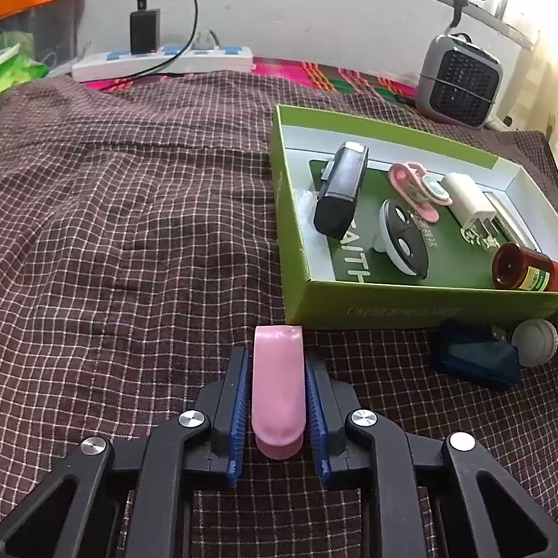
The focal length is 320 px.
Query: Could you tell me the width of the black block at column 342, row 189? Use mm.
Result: ~20 millimeters
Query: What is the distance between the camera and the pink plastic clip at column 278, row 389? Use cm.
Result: ~9.9 centimeters
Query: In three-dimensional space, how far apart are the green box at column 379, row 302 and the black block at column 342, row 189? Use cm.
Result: ~6.4 centimeters
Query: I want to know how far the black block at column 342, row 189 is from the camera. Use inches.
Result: ~6.1 inches
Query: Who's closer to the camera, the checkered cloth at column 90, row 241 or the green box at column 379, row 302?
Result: the green box
